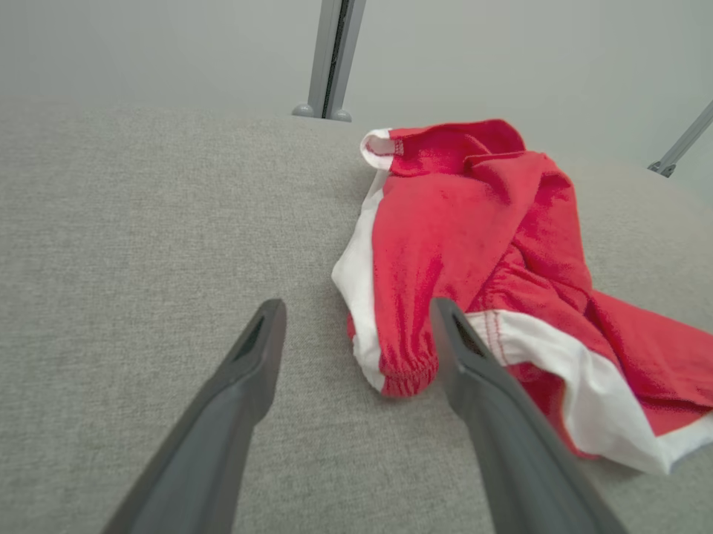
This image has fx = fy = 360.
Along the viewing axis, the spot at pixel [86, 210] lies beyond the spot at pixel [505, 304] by 2.1 inches.
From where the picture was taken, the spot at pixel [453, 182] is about 7.5 inches away.
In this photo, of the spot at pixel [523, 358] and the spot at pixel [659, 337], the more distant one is the spot at pixel [659, 337].
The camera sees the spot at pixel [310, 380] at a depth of 6.2 inches.
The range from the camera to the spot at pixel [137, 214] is 8.1 inches.
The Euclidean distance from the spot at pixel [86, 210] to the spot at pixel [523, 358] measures 9.0 inches.
